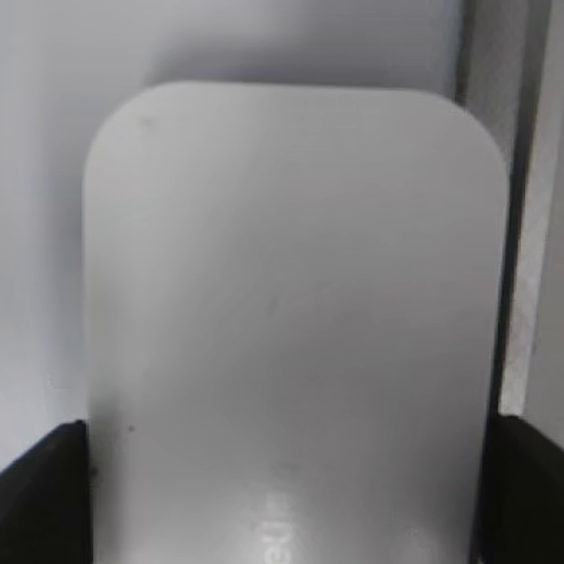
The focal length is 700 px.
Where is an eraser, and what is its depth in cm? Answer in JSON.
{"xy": [290, 286], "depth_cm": 10.4}
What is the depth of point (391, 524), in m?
0.113
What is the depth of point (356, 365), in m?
0.107
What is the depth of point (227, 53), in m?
0.129
